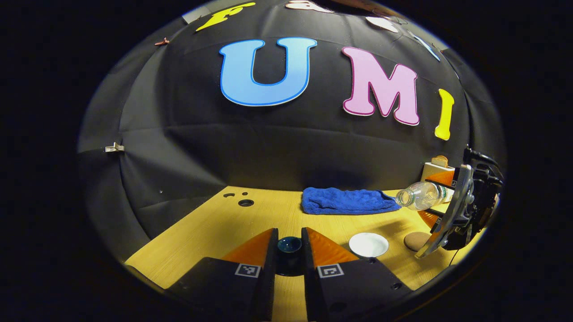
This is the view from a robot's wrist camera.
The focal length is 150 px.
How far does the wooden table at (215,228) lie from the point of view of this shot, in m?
0.303 metres

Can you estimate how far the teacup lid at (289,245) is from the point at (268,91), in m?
0.432 metres

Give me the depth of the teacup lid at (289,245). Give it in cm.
11.8 centimetres

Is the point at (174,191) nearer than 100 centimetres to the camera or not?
yes

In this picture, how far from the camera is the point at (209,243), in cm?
23.9 centimetres

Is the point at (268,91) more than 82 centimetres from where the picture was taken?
no

